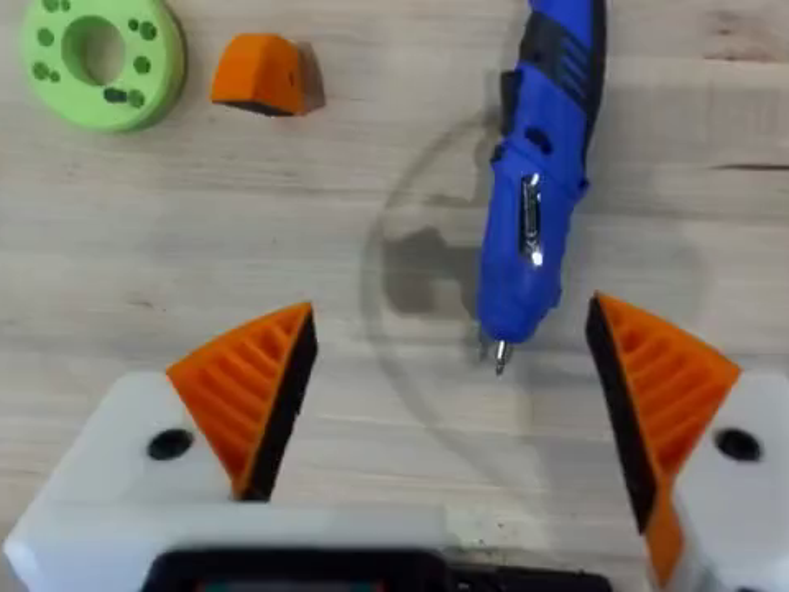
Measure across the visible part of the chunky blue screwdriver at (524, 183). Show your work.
Actual size ≈ 5.1 cm
Edge pixels: (491, 179), (584, 191)
Apparent size = √((584 - 491)² + (191 - 179)²) = 94 px
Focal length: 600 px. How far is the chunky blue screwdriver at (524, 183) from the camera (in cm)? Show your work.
Depth = focal length · actual size / apparent size = 600 · 5.1 / 94 = 32.6 cm
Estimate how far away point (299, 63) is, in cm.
35.5
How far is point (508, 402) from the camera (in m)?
0.39
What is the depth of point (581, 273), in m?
0.37
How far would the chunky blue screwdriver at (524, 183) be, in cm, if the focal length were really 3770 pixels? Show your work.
Depth = focal length · actual size / apparent size = 3770 · 5.1 / 94 = 204.5 cm
